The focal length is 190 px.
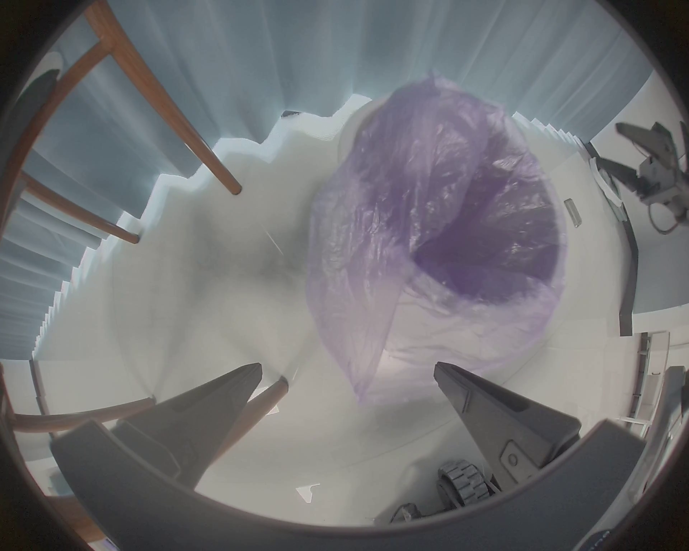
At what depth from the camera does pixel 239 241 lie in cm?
35.7

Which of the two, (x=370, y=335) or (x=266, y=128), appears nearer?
(x=370, y=335)

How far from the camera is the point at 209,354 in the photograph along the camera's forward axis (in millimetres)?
309

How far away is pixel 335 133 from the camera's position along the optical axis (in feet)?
1.378

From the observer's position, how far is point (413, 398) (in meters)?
0.293

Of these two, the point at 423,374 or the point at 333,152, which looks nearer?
the point at 423,374

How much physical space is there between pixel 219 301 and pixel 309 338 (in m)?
0.203

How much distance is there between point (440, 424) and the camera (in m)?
0.279

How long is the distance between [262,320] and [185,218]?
0.340m

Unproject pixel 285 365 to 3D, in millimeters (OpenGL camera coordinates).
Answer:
(-106, -163, -308)

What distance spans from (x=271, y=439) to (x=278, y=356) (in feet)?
0.581

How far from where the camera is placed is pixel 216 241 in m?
0.357

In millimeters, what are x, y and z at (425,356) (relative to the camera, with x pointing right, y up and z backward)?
(148, -147, -305)

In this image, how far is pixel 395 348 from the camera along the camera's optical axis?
30.8 cm

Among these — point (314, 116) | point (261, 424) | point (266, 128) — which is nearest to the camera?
point (261, 424)

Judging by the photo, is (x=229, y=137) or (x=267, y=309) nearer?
(x=267, y=309)

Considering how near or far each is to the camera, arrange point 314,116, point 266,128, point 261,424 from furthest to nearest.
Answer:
1. point 314,116
2. point 266,128
3. point 261,424

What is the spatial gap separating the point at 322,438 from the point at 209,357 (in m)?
0.274

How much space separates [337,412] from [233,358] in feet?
0.732

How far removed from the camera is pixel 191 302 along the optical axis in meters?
0.331

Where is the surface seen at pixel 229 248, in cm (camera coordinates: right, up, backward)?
(-24.4, 5.9, -35.4)

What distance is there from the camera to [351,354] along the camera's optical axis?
1.022 ft

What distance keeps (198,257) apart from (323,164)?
0.359m
